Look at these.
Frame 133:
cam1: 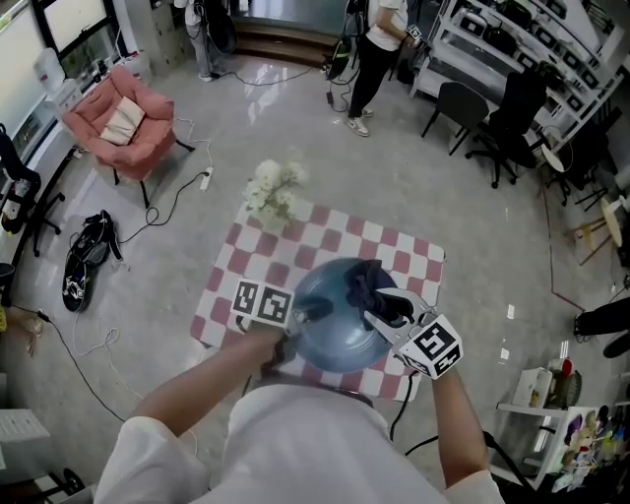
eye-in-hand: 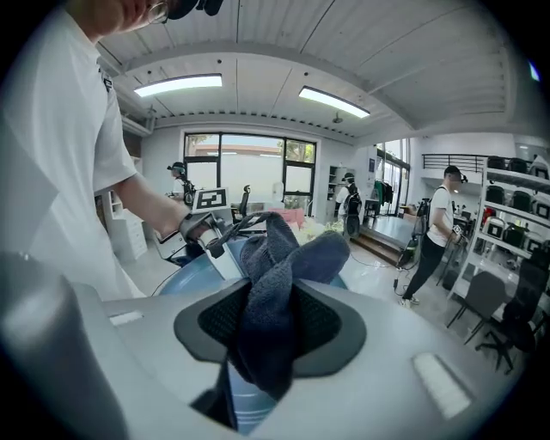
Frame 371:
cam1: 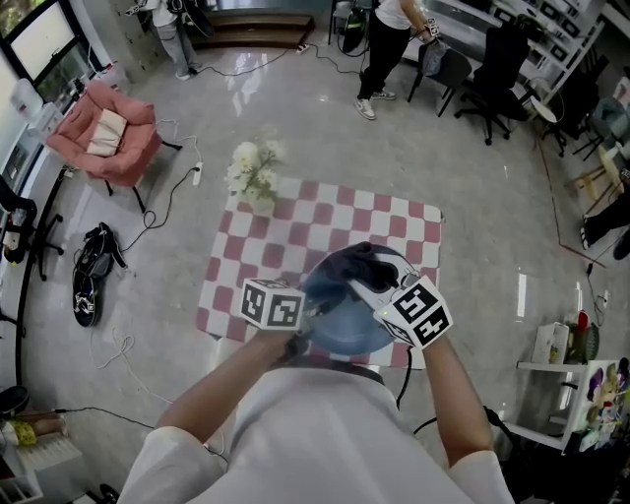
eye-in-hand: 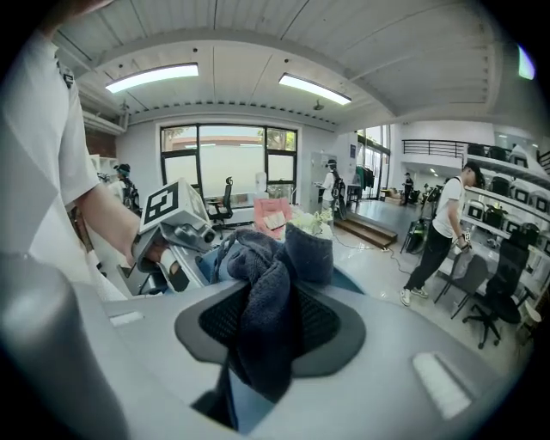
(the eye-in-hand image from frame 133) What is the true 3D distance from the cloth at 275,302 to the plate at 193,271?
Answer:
About 0.16 metres.
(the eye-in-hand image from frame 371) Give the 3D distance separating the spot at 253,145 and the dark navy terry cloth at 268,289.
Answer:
About 3.55 metres, straight-line.
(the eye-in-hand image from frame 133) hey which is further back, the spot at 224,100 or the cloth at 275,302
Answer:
The spot at 224,100, by depth.
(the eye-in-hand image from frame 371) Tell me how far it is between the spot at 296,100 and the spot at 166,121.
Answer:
About 2.95 metres.
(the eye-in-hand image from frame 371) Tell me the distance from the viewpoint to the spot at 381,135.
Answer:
4.06 metres, roughly.
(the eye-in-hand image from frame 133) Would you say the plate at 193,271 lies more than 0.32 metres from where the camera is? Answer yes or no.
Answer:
No
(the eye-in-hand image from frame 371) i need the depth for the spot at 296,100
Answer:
The spot at 296,100 sits about 2.27 metres away.
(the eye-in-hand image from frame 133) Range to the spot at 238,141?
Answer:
Depth: 2.99 metres.
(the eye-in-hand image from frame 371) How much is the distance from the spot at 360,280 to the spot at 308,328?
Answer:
Around 1.94 metres, point to point.
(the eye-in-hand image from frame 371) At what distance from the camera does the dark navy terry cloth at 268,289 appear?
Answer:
It's roughly 0.08 metres from the lens.
